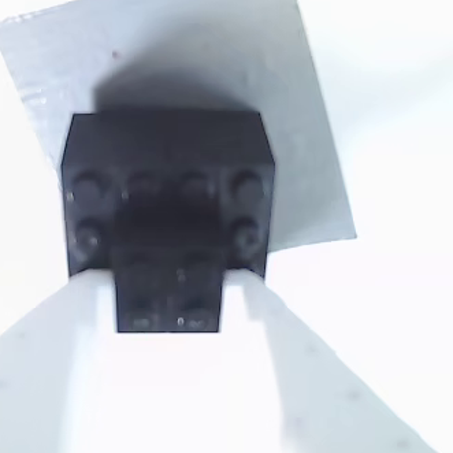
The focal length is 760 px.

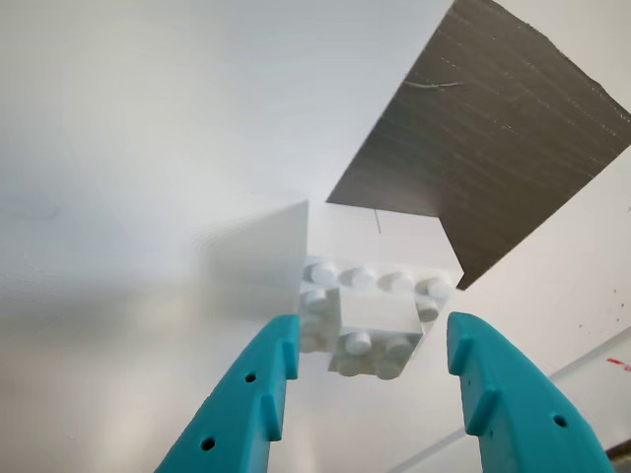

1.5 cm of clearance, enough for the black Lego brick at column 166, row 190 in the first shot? No.
